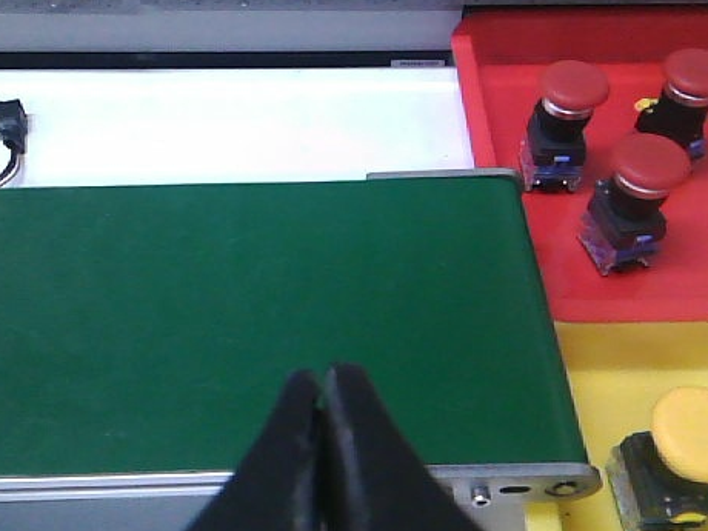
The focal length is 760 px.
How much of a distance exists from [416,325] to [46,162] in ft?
0.923

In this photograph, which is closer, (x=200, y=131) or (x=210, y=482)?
(x=210, y=482)

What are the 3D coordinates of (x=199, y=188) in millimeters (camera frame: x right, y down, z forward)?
(-77, -38, 373)

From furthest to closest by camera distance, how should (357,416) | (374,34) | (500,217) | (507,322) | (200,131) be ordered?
(374,34)
(200,131)
(500,217)
(507,322)
(357,416)

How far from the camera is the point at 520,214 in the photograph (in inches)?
14.63

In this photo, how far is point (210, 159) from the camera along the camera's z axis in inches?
18.97

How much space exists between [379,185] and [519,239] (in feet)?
0.238

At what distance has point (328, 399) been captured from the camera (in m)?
0.101

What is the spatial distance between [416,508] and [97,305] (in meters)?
0.282

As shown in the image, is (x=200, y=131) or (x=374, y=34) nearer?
(x=200, y=131)

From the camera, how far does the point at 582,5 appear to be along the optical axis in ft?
1.654

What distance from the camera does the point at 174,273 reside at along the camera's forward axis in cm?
34.4

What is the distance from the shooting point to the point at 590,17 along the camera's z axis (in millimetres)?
509

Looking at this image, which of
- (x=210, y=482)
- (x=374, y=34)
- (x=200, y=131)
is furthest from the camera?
(x=374, y=34)

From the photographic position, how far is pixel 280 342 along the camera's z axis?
1.065 ft

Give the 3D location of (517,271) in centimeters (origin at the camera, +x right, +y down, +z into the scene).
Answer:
(7.5, 0.3, 35.0)

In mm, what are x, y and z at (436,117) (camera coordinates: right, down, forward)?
(56, -100, 510)

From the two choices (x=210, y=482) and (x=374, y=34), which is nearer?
(x=210, y=482)

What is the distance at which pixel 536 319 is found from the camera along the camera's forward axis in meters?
0.336

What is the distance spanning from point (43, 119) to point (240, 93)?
0.133 metres

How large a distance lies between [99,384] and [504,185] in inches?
8.32

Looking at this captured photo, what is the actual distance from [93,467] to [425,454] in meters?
0.127

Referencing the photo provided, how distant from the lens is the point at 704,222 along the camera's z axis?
45.4 cm
